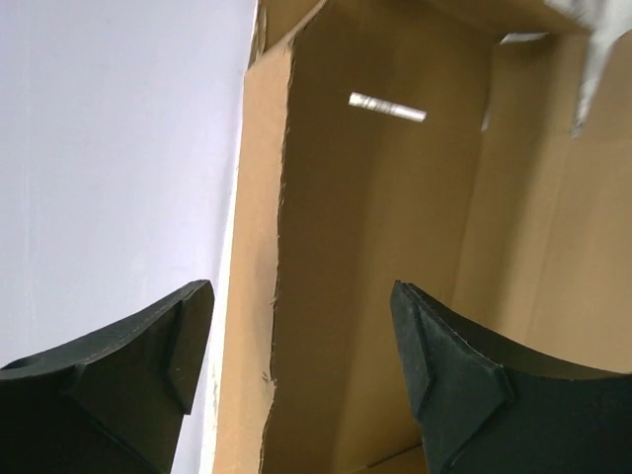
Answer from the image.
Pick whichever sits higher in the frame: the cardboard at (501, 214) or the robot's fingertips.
the cardboard at (501, 214)
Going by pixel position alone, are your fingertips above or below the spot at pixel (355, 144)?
below
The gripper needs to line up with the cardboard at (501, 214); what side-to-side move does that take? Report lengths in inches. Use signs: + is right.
+5.3
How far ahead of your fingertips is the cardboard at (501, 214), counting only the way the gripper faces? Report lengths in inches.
4.2
